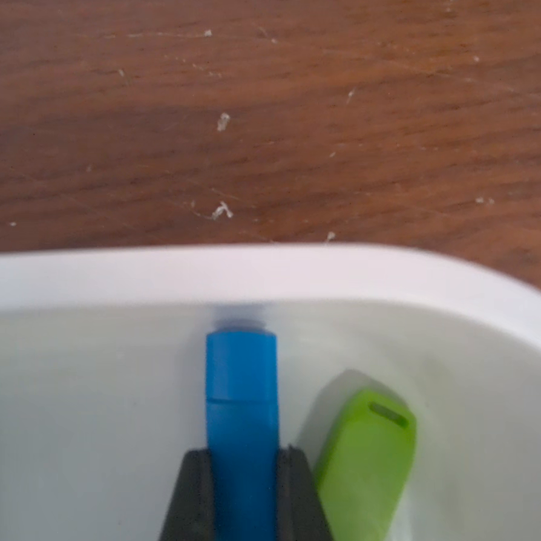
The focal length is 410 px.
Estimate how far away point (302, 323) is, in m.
0.11
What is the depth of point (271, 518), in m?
0.08
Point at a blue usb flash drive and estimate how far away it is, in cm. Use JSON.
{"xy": [241, 351], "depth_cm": 9.3}
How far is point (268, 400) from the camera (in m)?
0.09
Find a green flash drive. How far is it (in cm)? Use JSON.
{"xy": [367, 457], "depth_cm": 9.9}
